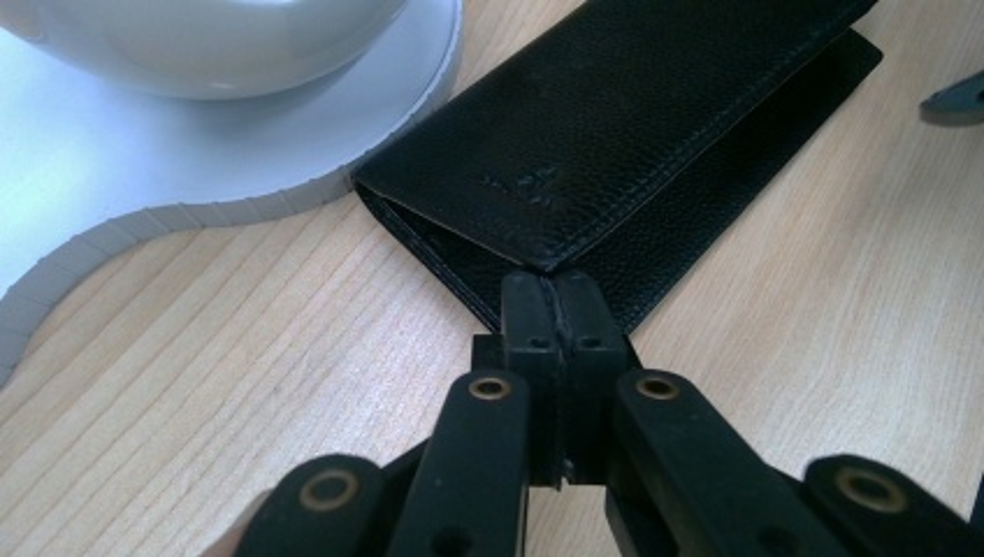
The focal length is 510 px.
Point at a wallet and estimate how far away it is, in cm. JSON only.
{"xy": [588, 165], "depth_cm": 12.7}
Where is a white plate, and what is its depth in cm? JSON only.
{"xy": [131, 168], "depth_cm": 15.7}
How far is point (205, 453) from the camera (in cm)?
14.3
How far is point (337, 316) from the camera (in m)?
0.158
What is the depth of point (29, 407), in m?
0.144
